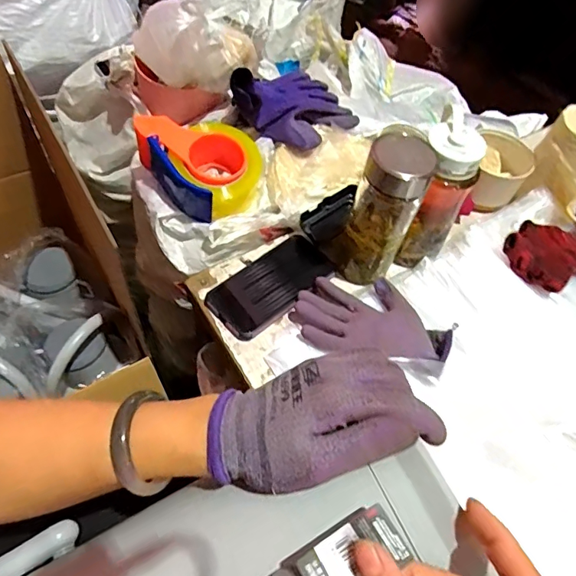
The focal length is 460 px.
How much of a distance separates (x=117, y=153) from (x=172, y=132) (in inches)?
9.10

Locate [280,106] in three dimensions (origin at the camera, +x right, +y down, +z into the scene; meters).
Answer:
(-0.010, -0.255, 0.647)

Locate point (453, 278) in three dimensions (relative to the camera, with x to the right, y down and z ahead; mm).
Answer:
(219, -13, 607)

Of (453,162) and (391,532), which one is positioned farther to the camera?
(453,162)

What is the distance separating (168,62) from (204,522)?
61.2cm

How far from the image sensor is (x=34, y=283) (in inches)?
33.34

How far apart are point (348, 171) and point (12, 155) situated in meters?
0.687

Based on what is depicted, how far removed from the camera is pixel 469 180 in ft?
1.718

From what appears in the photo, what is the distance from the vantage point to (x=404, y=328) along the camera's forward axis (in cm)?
52.6

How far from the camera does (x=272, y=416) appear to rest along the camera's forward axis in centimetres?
28.1

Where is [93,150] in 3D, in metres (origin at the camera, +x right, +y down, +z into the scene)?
(-0.348, -0.246, 0.822)

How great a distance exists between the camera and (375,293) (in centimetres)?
58.1

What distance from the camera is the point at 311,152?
0.663 meters

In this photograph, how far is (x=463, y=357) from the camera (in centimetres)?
53.2

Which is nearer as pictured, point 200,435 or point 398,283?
point 200,435

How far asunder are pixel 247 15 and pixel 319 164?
0.569 m

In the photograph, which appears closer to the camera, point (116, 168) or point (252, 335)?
point (252, 335)

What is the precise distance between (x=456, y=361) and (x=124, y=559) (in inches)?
15.29

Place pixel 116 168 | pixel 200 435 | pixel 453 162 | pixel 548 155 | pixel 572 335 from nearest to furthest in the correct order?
pixel 200 435 < pixel 453 162 < pixel 572 335 < pixel 548 155 < pixel 116 168

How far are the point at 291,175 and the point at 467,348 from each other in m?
0.324

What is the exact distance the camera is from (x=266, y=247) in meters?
0.627

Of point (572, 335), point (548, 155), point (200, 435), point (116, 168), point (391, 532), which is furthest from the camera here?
point (116, 168)

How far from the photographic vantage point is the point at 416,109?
0.859 m
